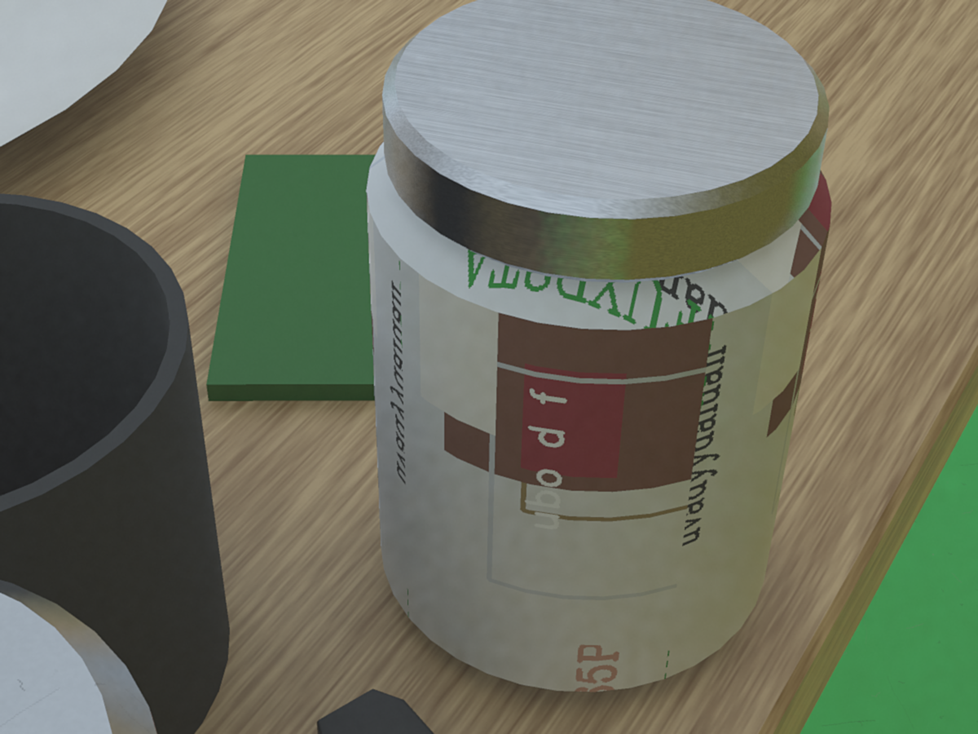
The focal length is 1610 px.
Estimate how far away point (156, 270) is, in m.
0.274
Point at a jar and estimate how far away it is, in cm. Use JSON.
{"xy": [590, 328], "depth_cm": 24.0}
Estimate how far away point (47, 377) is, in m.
0.315
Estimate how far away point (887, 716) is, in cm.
113.6
